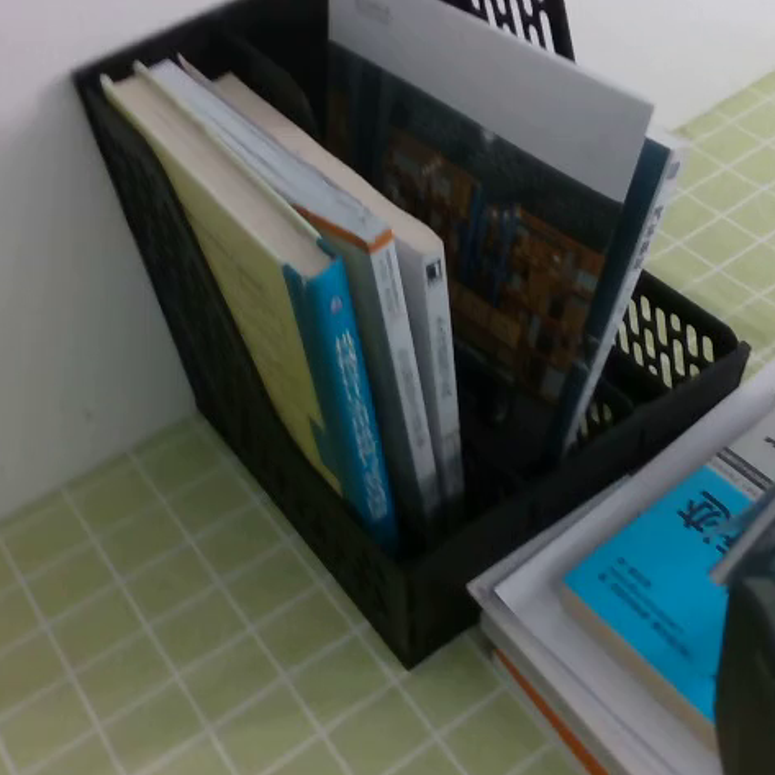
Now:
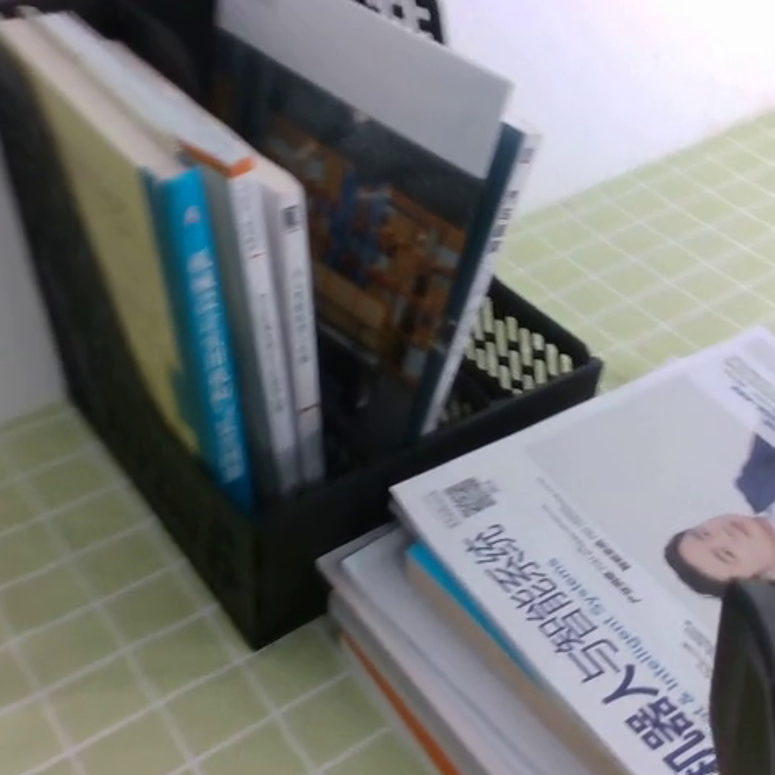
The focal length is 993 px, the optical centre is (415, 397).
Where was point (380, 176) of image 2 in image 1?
[509, 195]
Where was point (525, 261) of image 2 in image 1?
hidden
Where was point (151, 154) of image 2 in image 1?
[292, 243]
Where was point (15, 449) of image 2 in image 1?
[154, 466]
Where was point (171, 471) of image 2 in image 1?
[313, 502]
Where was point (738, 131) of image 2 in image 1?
out of view
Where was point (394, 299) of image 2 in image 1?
[529, 318]
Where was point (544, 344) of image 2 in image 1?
[683, 326]
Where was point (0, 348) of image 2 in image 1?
[129, 369]
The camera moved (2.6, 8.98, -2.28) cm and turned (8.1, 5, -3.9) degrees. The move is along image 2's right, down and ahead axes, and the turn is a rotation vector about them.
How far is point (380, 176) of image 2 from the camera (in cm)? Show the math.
In image 1: (509, 195)
Lens distortion: small
With the camera's turn undone = (509, 195) rotated by (-8.1, -5, 3.9) degrees = (430, 342)
Disparity in y = 342 - 176 = 166 px
Pixels from centre = 342 - 397 = -55 px
Depth = (focal length * move down - pixels from centre * move ahead) / disparity = (993 * 8.98 - (-55) * (-2.28)) / 166 = (8917.14 - 125.4) / 166 = 8791.74 / 166 = 53.0 cm
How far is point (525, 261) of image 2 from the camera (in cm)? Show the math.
In image 1: hidden, so can't triangulate
Depth ~ 86.2 cm
